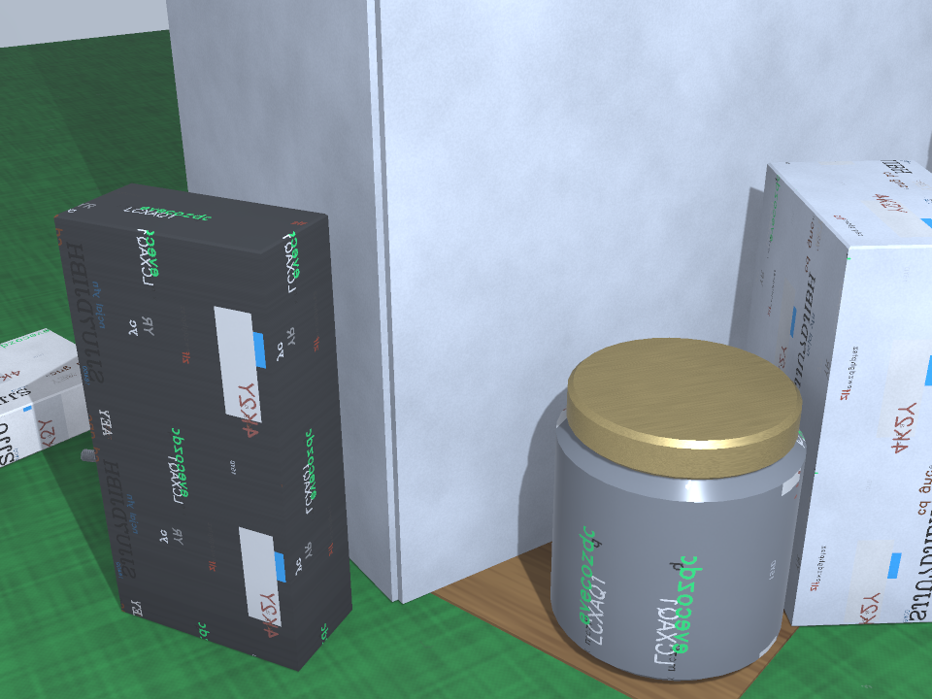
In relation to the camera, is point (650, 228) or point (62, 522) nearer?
point (650, 228)

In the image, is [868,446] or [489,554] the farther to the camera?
[489,554]

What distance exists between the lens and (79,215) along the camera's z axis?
1.239ft

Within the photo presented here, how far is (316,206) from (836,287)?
0.187 m

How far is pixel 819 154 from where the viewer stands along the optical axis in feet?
1.631

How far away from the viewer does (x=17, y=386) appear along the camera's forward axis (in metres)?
0.563

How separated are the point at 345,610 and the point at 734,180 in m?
0.236

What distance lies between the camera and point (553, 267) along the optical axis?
1.417 feet

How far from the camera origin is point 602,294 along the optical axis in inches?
17.80

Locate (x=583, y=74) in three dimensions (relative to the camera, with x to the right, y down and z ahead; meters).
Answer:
(0.042, -0.098, 0.406)

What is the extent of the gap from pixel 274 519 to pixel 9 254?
0.504 metres

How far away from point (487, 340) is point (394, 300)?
0.047 m

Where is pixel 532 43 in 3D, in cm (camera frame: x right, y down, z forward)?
(2.3, -10.5, 38.9)

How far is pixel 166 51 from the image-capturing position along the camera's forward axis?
1447mm

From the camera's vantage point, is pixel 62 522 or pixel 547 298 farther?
pixel 62 522

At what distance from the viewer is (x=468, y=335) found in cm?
42.0

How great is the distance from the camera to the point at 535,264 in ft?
1.398
